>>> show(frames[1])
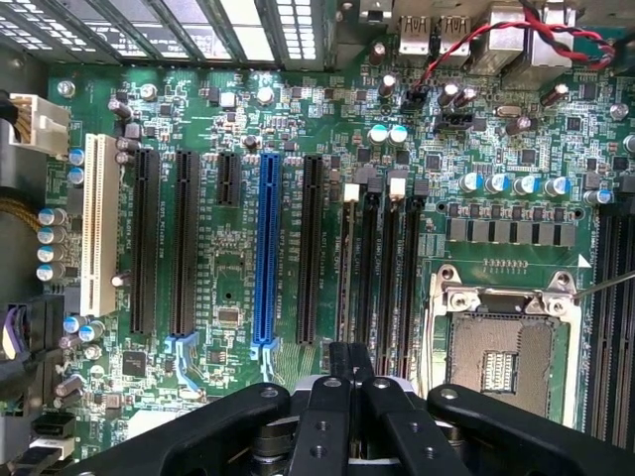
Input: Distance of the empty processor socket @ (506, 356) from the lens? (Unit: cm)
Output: 19.0 centimeters
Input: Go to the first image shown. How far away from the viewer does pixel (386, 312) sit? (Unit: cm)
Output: 18.9 centimeters
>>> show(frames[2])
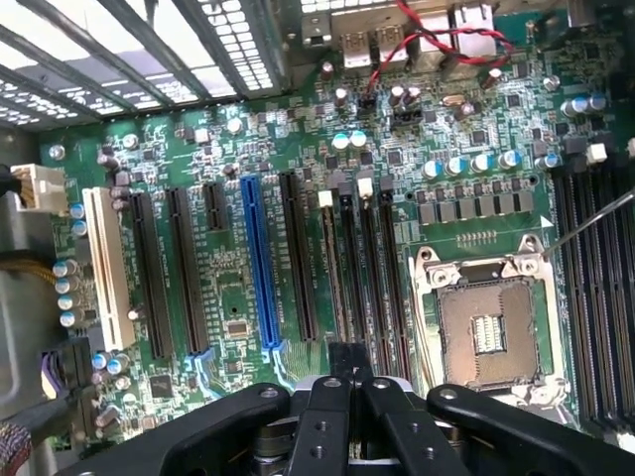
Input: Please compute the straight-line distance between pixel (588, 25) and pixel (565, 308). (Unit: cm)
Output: 14.1 centimeters
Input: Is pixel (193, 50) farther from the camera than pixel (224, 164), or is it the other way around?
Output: pixel (224, 164)
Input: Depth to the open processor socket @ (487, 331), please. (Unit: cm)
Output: 21.0 centimeters
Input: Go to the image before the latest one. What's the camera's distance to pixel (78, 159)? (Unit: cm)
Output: 18.8 centimeters
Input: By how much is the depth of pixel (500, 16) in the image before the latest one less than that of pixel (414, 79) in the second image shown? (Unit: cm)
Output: 4.9 centimeters
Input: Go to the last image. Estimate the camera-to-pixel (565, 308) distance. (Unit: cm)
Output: 21.0 centimeters
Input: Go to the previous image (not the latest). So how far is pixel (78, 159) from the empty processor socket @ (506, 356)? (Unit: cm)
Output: 23.0 centimeters
